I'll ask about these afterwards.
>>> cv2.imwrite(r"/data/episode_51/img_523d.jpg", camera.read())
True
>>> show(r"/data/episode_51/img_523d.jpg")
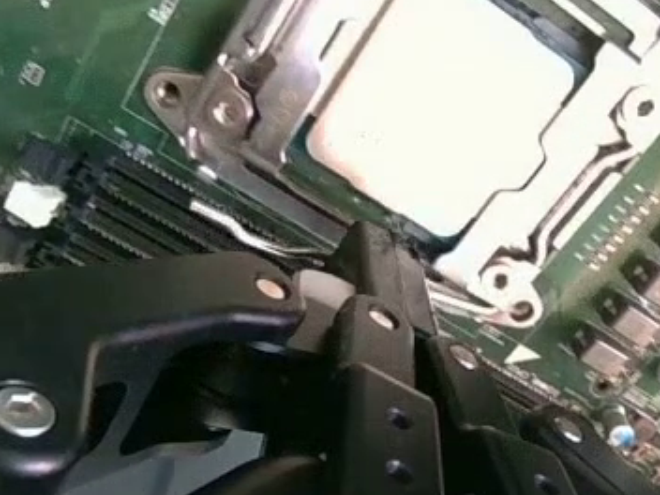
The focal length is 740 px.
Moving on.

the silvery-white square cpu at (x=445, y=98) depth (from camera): 151 mm
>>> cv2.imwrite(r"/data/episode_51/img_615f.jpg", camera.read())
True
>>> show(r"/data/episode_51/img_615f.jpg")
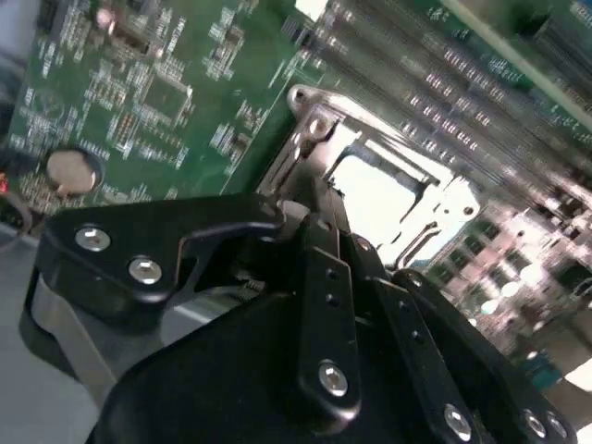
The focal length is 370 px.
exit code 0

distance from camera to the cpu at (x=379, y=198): 163 mm
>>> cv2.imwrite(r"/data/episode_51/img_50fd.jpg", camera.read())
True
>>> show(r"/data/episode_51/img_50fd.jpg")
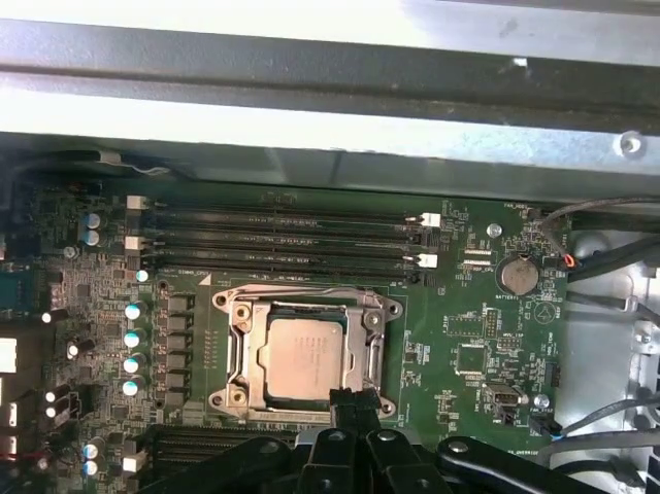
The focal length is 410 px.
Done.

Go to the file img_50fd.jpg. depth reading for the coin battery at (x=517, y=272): 223 mm
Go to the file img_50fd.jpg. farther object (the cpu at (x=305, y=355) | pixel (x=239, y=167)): The cpu at (x=305, y=355)
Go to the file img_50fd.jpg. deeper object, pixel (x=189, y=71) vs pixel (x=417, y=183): Pixel (x=417, y=183)
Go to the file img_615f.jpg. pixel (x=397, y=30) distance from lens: 136 mm
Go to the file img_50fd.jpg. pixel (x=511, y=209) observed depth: 227 mm
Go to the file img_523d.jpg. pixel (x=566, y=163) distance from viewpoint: 159 mm
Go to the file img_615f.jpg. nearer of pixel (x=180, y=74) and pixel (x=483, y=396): Pixel (x=483, y=396)
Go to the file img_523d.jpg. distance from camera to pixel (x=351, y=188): 166 mm
